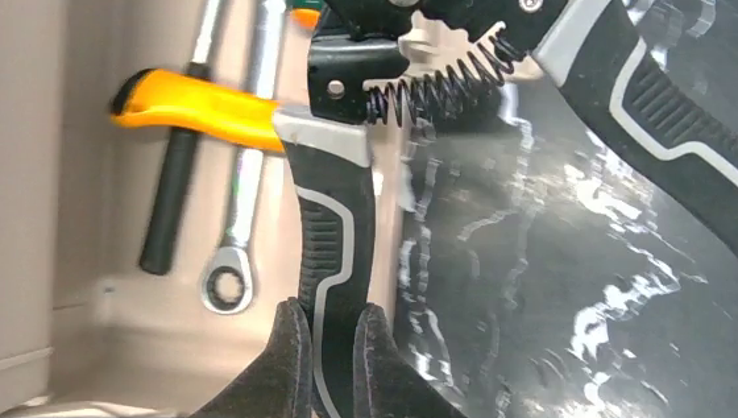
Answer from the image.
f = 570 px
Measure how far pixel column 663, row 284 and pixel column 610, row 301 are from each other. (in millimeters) Around 27 mm.
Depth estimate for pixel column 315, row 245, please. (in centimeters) That's 13.1 cm.
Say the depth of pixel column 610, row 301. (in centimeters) 30.2 cm.
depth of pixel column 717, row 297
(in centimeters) Somewhere near 29.3 cm.
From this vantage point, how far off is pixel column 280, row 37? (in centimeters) Estimated at 29.1 cm.
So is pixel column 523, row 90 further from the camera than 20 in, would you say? no
